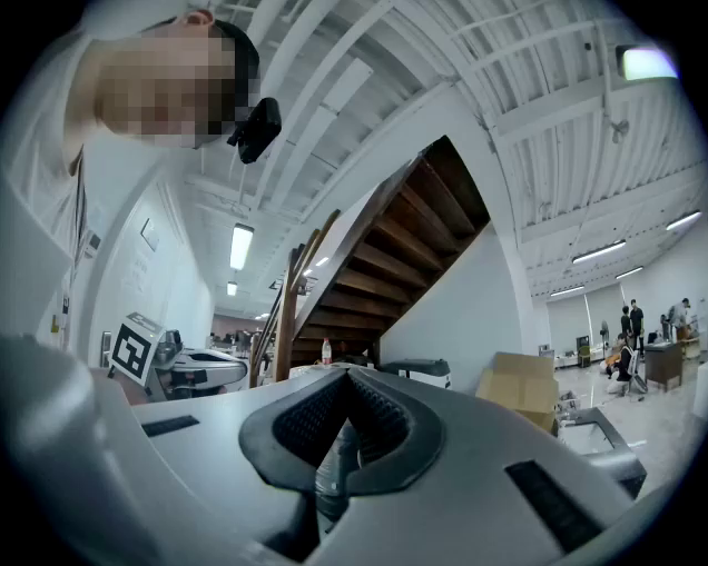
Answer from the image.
**Find the distance between the point at (307, 306) and the camera. No need to be exact. Answer in a sentence.**
The point at (307, 306) has a depth from the camera of 1.5 metres.

**Depth estimate for the point at (199, 258), please. No need to be exact. Answer in a sentence.**
Relative to the camera, the point at (199, 258) sits at a depth of 2.0 metres.

**Which is the far one, the point at (397, 316) or the point at (367, 175)? Answer in a sentence.**
Comparing how far the point at (397, 316) and the point at (367, 175) are from the camera, the farther is the point at (397, 316).

**Not the pixel distance, the real one: how far is the point at (485, 224) from the point at (395, 242)? No need to be exact. Answer in a sentence.**
A string stretched from the point at (485, 224) to the point at (395, 242) would measure 1.1 metres.

